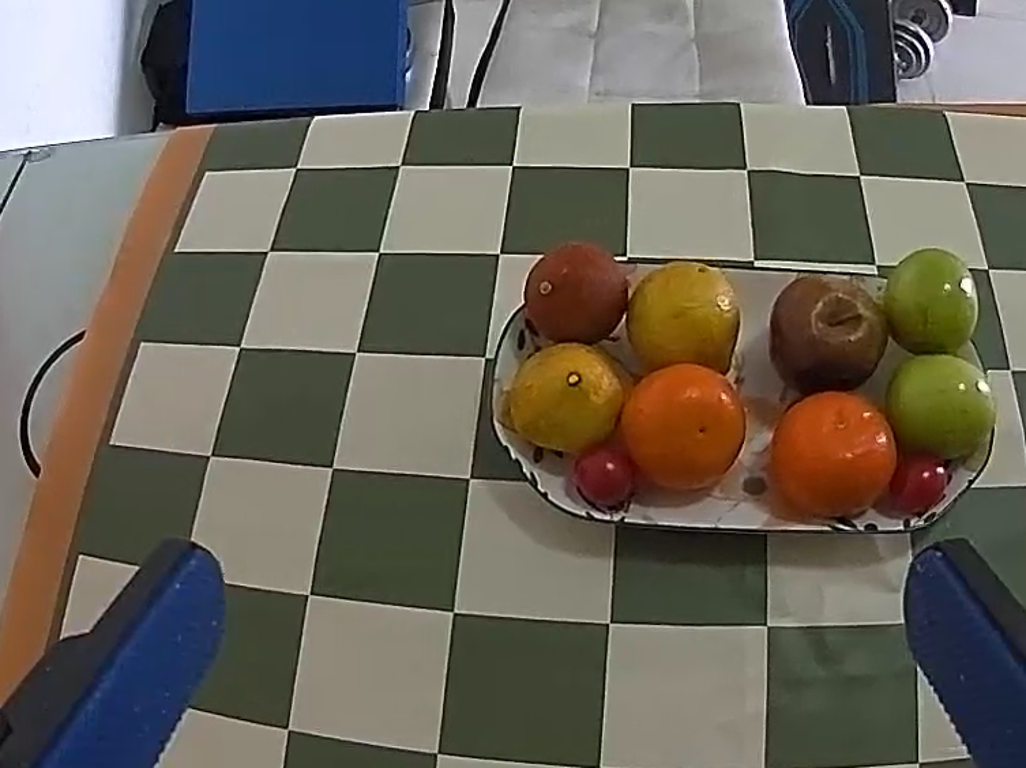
Q1. Where should a robot be, left or right of the small fruit near (684, 424), to push it away from the side edge of the picture it's nearest? Format: JSON
A1. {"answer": "right"}

Q2. If this photo were placed immediately to the right of another photo, would the small fruit near (684, 424) be closer to the join than to this photo's outer edge? Format: JSON
A2. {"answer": "no"}

Q3. Should someone behind the camera, looking the same way, grab the plate near (737, 504) with their right or left hand to avoid reaching across their body? Format: JSON
A3. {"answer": "right"}

